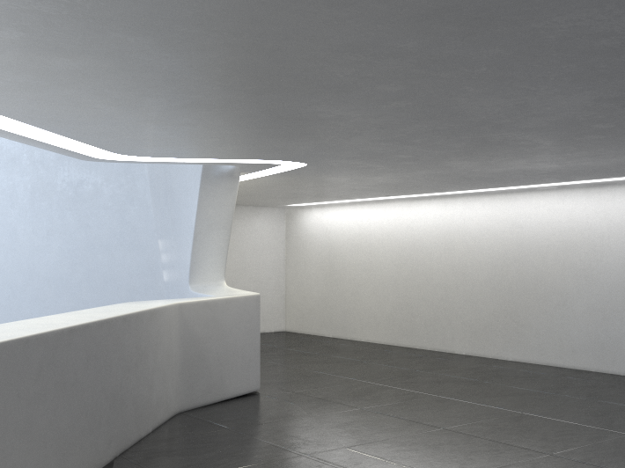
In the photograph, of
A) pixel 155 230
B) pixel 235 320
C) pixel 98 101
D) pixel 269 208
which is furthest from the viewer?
pixel 269 208

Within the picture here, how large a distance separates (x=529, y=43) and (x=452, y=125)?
344 centimetres

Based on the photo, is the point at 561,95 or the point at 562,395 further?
the point at 562,395

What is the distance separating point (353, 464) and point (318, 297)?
46.6 ft

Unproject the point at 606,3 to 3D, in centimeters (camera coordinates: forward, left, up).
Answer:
(474, -179, 140)

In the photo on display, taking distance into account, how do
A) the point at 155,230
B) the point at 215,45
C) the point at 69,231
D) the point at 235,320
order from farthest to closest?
1. the point at 69,231
2. the point at 155,230
3. the point at 235,320
4. the point at 215,45

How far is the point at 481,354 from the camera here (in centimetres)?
1818

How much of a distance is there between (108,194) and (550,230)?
9947 mm

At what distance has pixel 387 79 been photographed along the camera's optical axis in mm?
6670

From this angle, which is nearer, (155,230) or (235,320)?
(235,320)

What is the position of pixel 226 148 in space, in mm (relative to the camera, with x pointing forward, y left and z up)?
(10524, 1146, 1146)

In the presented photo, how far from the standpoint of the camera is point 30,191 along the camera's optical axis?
19193mm

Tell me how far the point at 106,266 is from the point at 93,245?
2.06ft

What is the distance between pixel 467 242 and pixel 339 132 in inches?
384

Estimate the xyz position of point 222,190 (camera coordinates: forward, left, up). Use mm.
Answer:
(14283, 1639, 790)

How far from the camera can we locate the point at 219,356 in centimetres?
1263

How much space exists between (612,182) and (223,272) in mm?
7921

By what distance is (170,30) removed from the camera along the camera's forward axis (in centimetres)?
504

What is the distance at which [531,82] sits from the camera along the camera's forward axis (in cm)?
691

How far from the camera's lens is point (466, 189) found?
56.6 ft

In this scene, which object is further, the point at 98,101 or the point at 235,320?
the point at 235,320

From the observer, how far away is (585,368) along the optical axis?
16014 millimetres

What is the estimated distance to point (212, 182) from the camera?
1415cm
